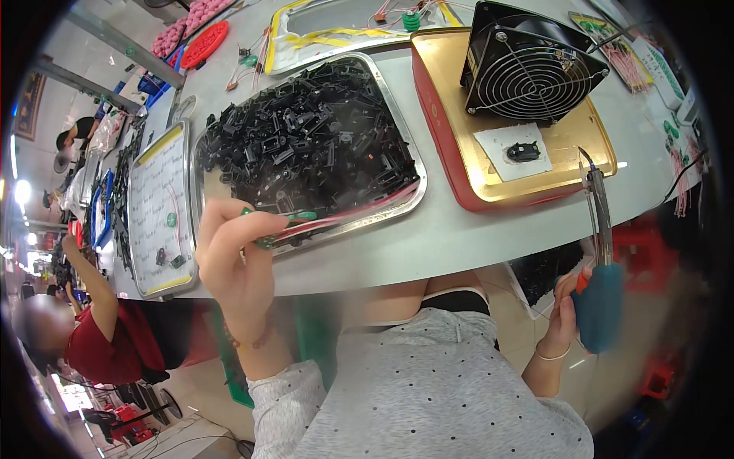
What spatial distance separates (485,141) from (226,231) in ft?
0.761

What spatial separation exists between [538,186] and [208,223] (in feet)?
0.951

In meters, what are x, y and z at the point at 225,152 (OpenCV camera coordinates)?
(-0.190, -0.105, 0.286)

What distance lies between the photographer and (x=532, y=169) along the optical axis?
0.605 ft

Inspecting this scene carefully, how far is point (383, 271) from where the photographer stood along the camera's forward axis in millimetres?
277

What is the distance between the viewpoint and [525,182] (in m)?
0.187

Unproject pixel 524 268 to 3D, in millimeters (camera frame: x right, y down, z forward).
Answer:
(763, 197, 878)

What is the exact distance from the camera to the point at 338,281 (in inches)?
11.31

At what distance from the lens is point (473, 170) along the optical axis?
0.651ft

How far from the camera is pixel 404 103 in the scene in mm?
282

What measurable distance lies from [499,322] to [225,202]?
3.838 feet

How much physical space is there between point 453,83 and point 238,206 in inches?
9.43

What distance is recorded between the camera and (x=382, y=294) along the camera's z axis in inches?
17.64

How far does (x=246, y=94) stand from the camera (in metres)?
0.352

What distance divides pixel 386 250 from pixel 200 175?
345mm

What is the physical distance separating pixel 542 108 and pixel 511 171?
0.077 meters

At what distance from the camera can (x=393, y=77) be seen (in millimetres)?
287

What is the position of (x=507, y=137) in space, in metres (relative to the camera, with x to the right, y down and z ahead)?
(0.150, -0.090, 0.191)
